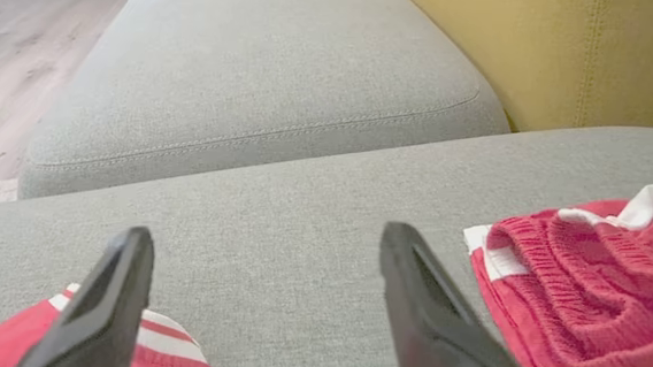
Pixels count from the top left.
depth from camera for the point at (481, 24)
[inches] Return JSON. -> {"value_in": 29.5}
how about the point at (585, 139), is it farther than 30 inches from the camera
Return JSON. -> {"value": false}
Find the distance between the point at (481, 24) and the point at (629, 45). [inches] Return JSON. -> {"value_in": 9.0}
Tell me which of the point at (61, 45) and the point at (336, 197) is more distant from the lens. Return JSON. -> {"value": "point at (61, 45)"}
